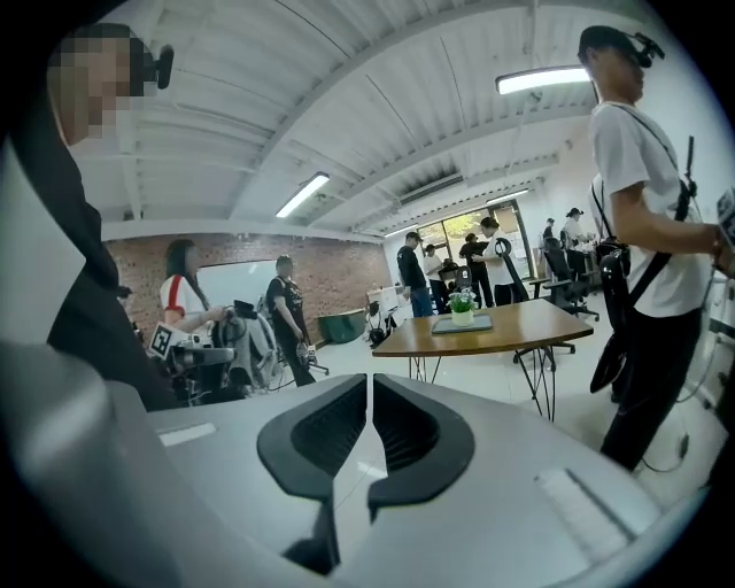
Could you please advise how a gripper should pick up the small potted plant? Grip the pot gently, keeping it upright
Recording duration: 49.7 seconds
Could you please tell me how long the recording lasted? 49.7 seconds
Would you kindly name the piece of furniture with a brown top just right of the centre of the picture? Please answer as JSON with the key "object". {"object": "table"}
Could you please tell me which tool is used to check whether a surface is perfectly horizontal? A spirit level
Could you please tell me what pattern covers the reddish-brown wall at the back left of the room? A brick pattern
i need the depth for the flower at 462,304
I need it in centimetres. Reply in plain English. Roughly 87 centimeters from the viewpoint.
